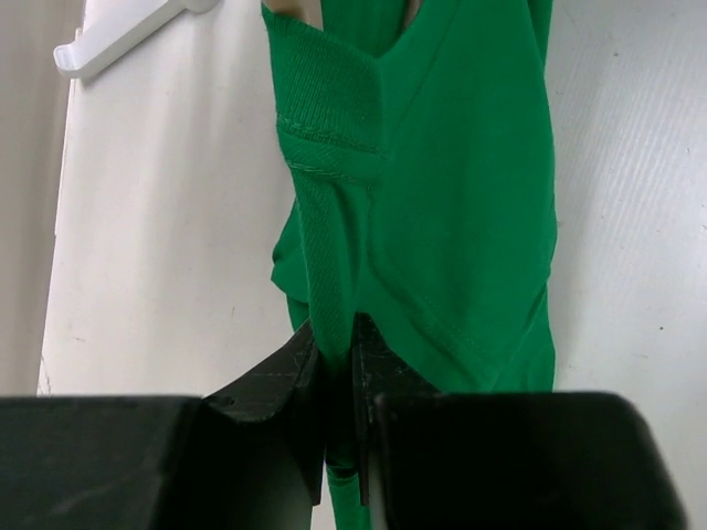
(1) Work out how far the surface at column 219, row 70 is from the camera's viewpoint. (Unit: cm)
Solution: Roughly 39.5 cm.
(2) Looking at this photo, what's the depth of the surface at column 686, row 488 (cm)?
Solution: Roughly 26.7 cm.
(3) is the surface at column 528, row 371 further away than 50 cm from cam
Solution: No.
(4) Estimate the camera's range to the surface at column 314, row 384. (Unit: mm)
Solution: Roughly 90 mm.
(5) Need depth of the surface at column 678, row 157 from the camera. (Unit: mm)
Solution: Roughly 259 mm.
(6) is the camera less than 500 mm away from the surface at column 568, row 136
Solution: Yes.
